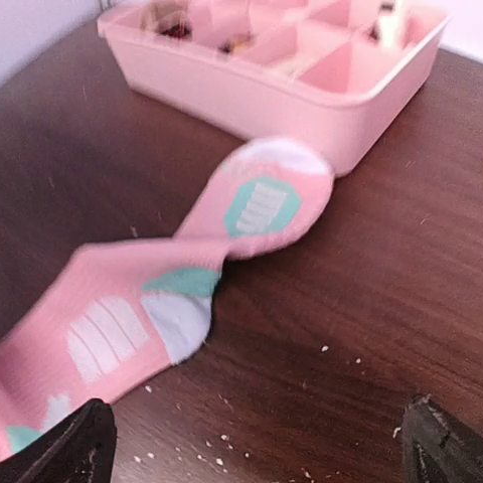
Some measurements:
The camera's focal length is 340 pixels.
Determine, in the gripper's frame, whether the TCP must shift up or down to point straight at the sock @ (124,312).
down

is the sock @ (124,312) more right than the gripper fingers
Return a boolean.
False

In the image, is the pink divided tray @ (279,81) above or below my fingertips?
Above

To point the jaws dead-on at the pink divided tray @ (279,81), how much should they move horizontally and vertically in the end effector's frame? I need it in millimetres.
16 right, 99 up

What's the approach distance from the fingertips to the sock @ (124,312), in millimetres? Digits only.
115

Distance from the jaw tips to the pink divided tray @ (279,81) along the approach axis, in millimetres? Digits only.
167

